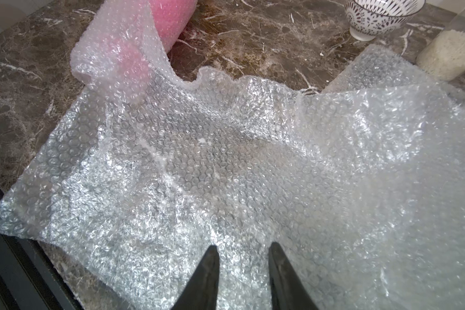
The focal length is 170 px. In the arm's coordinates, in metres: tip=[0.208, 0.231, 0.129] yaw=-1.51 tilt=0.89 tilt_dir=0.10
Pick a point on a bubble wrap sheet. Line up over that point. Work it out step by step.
Bubble wrap sheet: pixel (172, 166)
Going straight down, the gripper lands at: (248, 245)
Offset right in the image ≈ -0.104 m
Offset up in the image ≈ 0.089 m
Image right, in the arm's axes = (cos(yaw), sin(yaw)) = (cos(-1.51), sin(-1.51)) = (0.061, -0.998)
Image up, in the arm's axes = (-sin(yaw), cos(yaw)) = (0.998, 0.061)
Move = offset right * image right + offset up * image up = -0.104 * (0.061, -0.998) + 0.089 * (0.998, 0.061) = (0.082, 0.109) m
Target = tip + move = (0.208, 0.231) + (0.082, 0.109) = (0.290, 0.340) m
Distance to move = sqrt(0.082^2 + 0.109^2) = 0.136 m
Lined up to begin with (within 0.02 m)? 0.136 >= 0.02, so no
